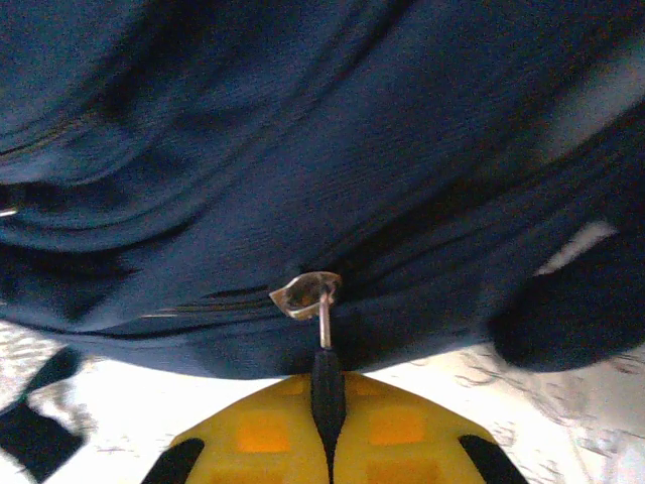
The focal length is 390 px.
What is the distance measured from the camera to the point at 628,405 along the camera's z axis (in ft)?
0.369

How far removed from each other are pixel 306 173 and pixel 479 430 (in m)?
0.061

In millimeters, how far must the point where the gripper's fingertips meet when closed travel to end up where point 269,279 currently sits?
32

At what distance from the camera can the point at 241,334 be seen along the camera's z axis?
113 millimetres

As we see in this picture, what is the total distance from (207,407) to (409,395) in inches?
4.88

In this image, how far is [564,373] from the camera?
0.119 metres

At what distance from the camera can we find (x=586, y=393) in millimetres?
117

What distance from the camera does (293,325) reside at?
10.9cm

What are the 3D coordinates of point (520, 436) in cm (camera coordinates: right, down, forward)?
(6.2, 6.1, 12.3)

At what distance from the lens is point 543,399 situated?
12.1cm

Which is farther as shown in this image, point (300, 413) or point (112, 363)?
point (112, 363)

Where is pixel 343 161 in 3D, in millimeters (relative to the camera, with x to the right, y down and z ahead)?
(4, -18, 89)

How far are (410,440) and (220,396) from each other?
0.124 m

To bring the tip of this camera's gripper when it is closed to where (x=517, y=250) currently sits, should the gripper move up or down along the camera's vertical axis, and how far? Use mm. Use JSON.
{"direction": "up", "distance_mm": 33}

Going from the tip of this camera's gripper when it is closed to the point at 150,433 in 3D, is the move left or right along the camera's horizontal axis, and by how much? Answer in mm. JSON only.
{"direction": "left", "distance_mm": 83}

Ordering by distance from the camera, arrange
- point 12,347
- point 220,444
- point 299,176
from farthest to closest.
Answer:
point 12,347
point 299,176
point 220,444

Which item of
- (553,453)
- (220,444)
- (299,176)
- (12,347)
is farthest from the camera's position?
(12,347)

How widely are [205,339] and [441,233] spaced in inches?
2.89

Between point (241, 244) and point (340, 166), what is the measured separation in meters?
0.031

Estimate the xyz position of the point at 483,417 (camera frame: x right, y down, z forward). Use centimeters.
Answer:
(5.1, 5.7, 12.7)

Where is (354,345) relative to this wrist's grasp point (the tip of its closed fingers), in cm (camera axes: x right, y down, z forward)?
(0.7, -0.7, 1.4)

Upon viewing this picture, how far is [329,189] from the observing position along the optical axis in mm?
91

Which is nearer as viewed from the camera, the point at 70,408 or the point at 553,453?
the point at 553,453

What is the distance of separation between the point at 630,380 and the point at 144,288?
14.2 centimetres

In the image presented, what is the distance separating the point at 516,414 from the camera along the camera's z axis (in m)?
0.124

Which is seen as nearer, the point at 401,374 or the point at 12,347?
the point at 401,374

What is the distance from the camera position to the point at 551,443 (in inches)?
4.70
